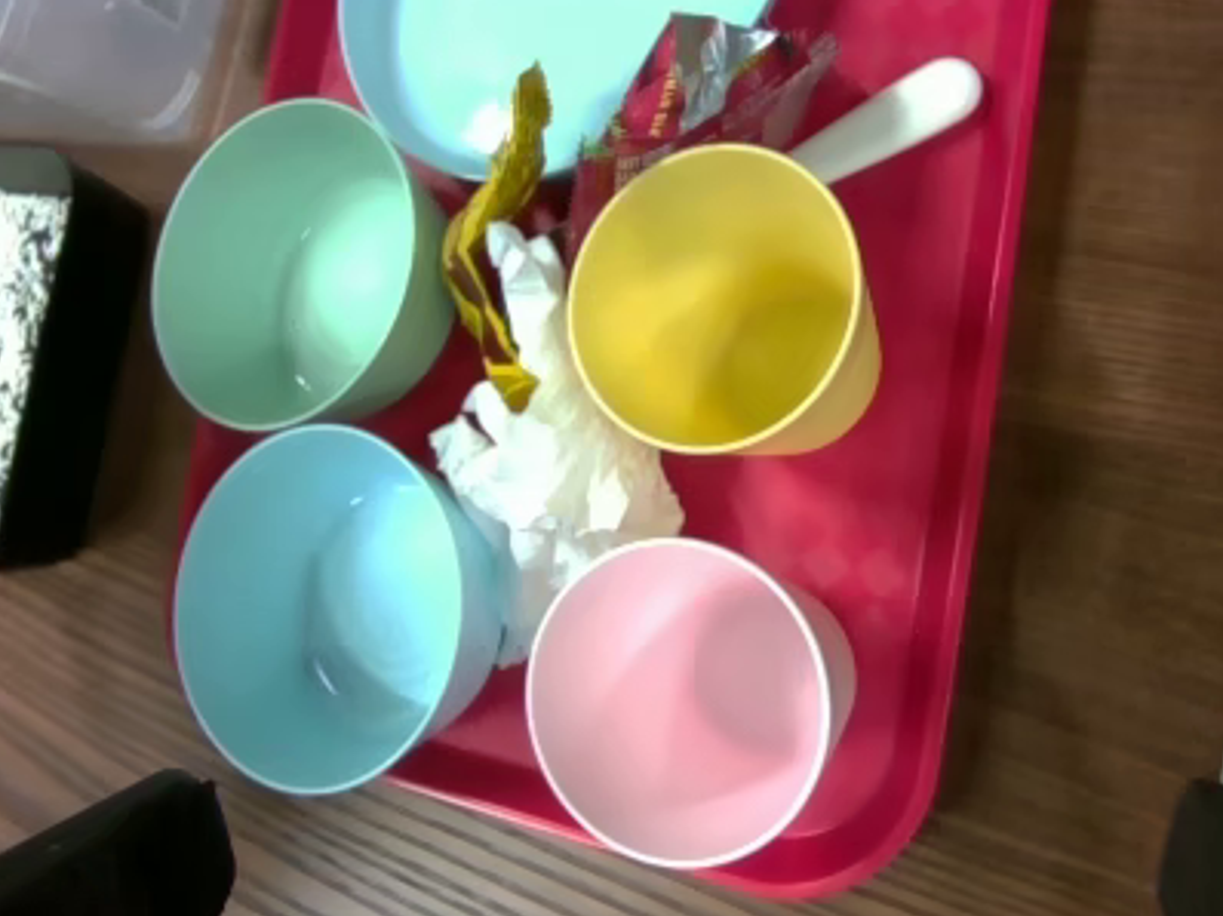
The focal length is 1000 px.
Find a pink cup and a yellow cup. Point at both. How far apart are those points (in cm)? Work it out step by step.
Pink cup: pixel (689, 659), depth ≈ 30.6 cm
Yellow cup: pixel (726, 333), depth ≈ 31.1 cm
Offset across the image ≈ 10.1 cm
Depth offset = 31.1 − 30.6 = 0.5 cm
Distance = √(offset across the image² + depth offset²) = √(10.1² + 0.5²) = 10.1 cm
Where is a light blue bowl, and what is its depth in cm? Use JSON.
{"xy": [336, 579], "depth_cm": 37.6}
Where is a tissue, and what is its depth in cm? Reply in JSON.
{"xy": [554, 477], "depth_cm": 29.2}
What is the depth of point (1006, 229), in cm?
28.7
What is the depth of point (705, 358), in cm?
30.7
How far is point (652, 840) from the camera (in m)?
0.233
